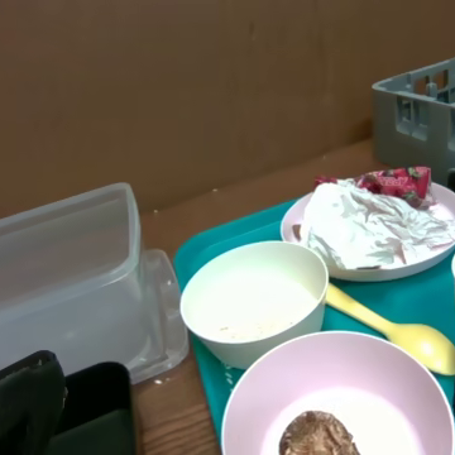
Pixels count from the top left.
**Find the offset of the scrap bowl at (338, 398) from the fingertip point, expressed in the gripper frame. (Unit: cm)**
right: 5.1, down: 13.9, forward: 11.6

